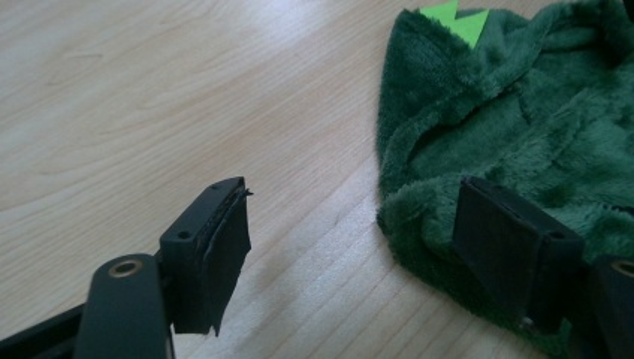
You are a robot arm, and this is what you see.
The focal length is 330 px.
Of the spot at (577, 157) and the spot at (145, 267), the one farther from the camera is the spot at (577, 157).
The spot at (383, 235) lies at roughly 13.2 cm from the camera.
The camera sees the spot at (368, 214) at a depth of 13.6 cm.
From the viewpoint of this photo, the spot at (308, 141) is 15.3 cm away.
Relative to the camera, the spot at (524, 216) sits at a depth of 6.8 cm.
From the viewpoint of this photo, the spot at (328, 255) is 13.0 cm away.
